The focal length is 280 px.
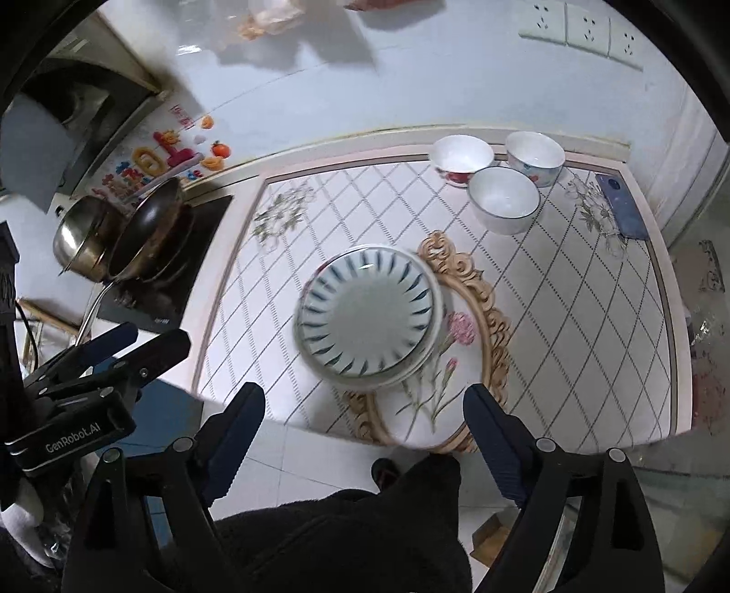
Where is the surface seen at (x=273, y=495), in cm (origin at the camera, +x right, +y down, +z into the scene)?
(-42.7, 88.5, 108.2)

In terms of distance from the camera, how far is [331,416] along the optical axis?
0.36 metres

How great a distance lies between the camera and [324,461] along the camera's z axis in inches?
42.75

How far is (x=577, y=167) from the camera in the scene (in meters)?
0.39

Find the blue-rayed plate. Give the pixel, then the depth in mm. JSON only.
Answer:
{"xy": [367, 312], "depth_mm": 386}

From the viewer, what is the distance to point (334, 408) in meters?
0.37

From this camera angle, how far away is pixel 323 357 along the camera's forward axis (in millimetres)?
357

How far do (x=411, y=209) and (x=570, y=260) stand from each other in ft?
0.91

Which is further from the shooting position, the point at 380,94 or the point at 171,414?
the point at 171,414

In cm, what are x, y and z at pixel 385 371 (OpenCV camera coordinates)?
(2.6, 7.0, 31.9)

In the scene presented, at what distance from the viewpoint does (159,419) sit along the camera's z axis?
1.02m

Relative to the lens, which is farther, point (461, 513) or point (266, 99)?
point (461, 513)

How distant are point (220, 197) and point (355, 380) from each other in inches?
26.12

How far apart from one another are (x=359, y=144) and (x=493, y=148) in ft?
0.94

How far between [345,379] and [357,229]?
263mm

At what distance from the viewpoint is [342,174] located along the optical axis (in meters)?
0.54

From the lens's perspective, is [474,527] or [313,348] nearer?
[313,348]

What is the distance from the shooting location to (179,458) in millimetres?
63
